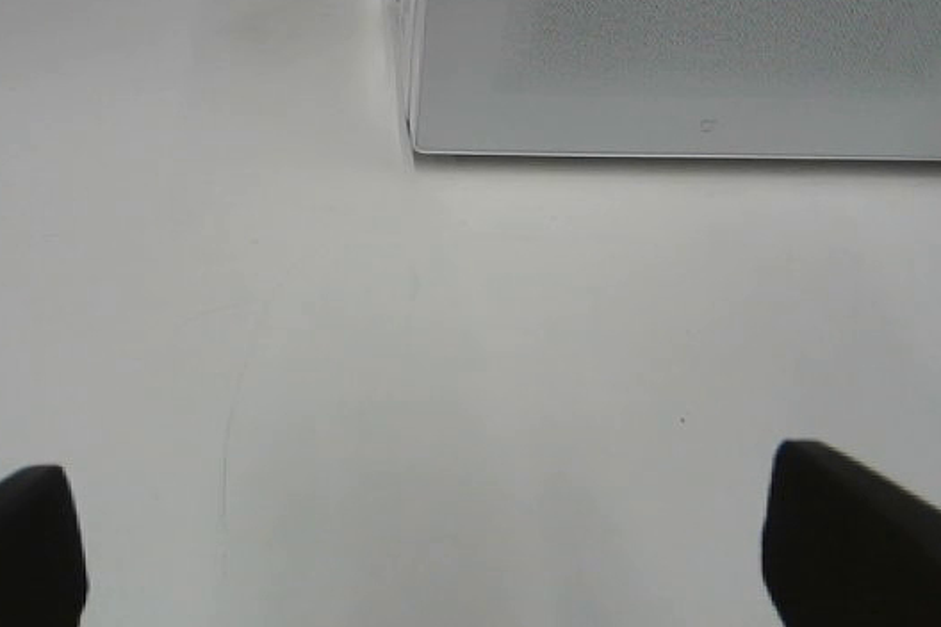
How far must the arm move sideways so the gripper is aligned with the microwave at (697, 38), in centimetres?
Right: 15.4 centimetres.

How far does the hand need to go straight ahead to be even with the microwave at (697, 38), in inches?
15.9 inches.

